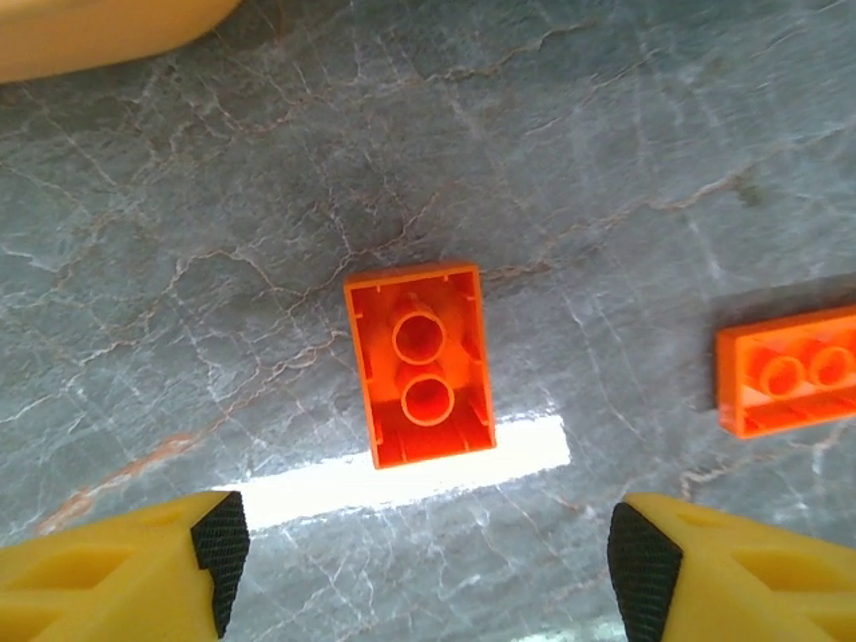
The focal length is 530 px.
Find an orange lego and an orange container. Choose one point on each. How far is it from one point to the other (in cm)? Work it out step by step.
Orange lego: at (417, 324), depth ≈ 13.1 cm
Orange container: at (48, 36), depth ≈ 8.6 cm
Gap across the image ≈ 7.7 cm
Depth gap = 13.1 - 8.6 = 4.5 cm
Straight-line distance = sqrt(gap across the image^2 + depth gap^2) = sqrt(7.7^2 + 4.5^2) = 8.9 cm
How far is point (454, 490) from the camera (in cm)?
16.1
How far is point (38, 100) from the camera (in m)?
0.125
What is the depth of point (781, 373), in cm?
15.6
